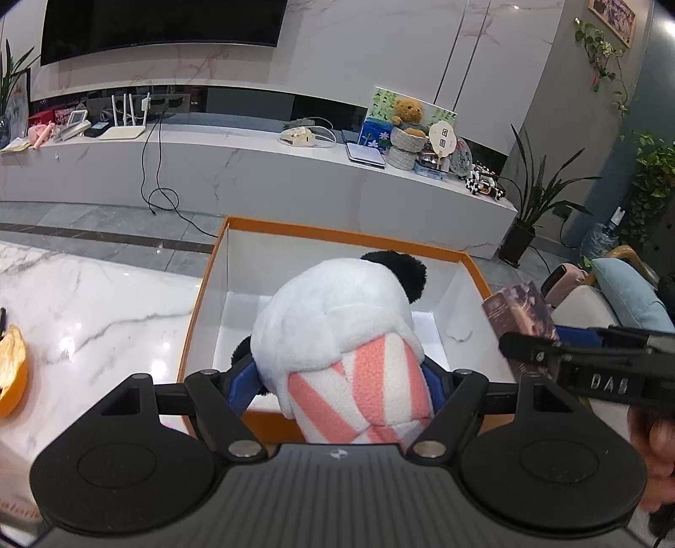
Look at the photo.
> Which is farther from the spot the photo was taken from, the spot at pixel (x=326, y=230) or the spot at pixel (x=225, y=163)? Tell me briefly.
The spot at pixel (x=225, y=163) is the more distant one.
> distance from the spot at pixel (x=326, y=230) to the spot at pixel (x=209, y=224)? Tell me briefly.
Around 98.8 cm, point to point.
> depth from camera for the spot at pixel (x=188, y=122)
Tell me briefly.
The spot at pixel (x=188, y=122) sits about 112.5 cm away.
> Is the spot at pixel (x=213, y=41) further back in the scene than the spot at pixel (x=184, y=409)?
Yes.
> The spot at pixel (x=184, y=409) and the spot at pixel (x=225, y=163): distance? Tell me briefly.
It's about 114.7 cm.
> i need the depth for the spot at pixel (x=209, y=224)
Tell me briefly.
Depth: 117.2 cm.
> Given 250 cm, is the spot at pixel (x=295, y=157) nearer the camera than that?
Yes.
